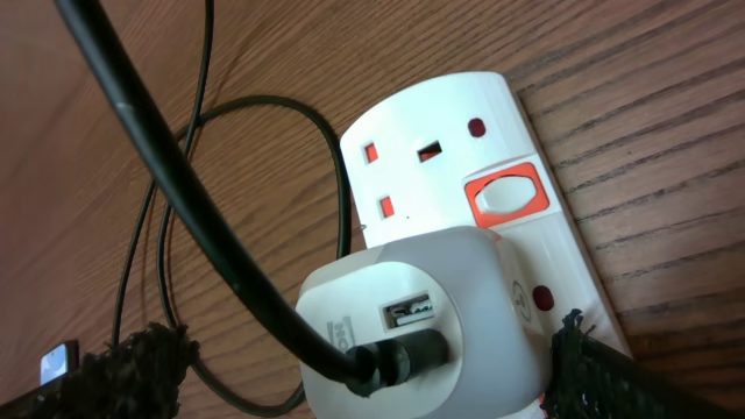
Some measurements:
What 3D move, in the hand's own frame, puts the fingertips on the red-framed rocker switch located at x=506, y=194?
right: 41 mm / up: 27 mm / forward: 34 mm
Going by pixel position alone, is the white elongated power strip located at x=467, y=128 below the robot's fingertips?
no
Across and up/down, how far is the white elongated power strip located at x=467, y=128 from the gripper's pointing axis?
right: 32 mm / up: 44 mm
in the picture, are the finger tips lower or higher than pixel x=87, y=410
higher
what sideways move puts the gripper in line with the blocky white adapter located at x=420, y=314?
right: 12 mm
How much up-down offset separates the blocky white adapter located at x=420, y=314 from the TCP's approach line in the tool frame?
up: 12 mm
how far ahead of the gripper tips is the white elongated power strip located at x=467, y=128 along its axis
50 mm
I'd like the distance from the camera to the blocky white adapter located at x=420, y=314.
88 mm
